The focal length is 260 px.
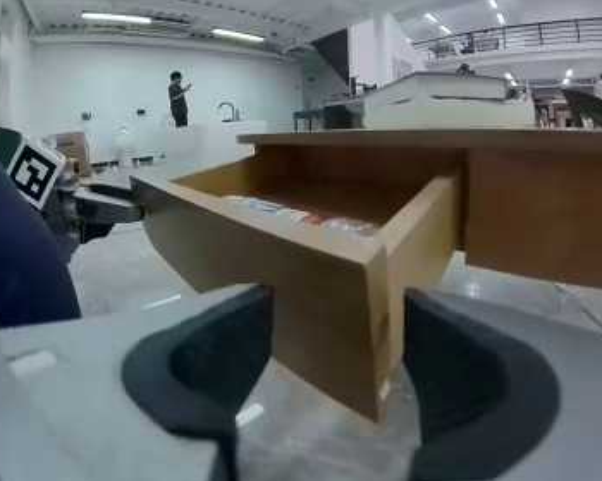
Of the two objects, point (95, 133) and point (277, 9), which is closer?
point (277, 9)

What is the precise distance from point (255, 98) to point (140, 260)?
584.9 centimetres

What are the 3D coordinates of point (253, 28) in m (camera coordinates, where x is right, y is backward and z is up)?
(-1.099, -4.055, 4.148)

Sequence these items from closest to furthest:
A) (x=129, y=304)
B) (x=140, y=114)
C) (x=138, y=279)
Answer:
(x=129, y=304)
(x=138, y=279)
(x=140, y=114)

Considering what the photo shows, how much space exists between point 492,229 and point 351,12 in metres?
5.143

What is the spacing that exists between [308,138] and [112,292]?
89.0cm

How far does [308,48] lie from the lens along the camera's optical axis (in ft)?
17.859

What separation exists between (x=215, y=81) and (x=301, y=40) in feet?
7.286

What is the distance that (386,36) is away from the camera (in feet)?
11.455

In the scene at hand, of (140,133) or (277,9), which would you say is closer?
(277,9)

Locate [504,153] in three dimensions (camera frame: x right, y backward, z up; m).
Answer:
(0.151, -0.150, 0.056)

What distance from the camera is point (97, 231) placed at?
0.345m

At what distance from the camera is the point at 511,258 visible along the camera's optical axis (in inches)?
7.33

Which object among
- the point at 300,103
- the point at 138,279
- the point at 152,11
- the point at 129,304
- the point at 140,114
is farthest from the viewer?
the point at 300,103

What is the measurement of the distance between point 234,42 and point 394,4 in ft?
12.033

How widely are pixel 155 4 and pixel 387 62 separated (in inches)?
166.79

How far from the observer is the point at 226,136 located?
2.379 metres

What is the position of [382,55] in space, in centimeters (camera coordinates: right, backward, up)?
(142.8, -364.8, 322.2)

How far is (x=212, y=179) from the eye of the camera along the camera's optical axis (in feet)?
1.322

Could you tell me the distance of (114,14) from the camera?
2706mm

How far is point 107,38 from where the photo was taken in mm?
3357

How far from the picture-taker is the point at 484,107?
10.84 inches
